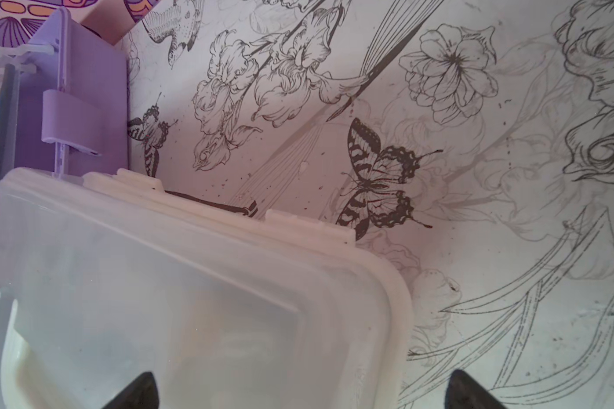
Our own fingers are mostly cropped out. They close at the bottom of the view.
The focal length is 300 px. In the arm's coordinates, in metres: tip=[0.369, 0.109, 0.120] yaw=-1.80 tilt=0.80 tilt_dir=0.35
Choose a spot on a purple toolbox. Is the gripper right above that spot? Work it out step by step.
Purple toolbox: pixel (74, 95)
Spot straight below the gripper: (387, 335)
Error right in the picture ≈ -0.283 m
Error up in the picture ≈ 0.202 m
Picture right, in the arm's axes = (cos(yaw), sin(yaw)) = (cos(-1.80), sin(-1.80)) = (-0.227, -0.974)
Picture up, in the arm's axes = (-sin(yaw), cos(yaw)) = (0.974, -0.227)
Move = error right × picture right + error up × picture up = -0.283 × (-0.227, -0.974) + 0.202 × (0.974, -0.227) = (0.261, 0.230) m
New position = tip + move = (0.369, 0.109) + (0.261, 0.230) = (0.630, 0.339) m
Length of the move = √(0.261² + 0.230²) = 0.348 m
Lined up (within 0.02 m)? 0.348 ≥ 0.02, so no
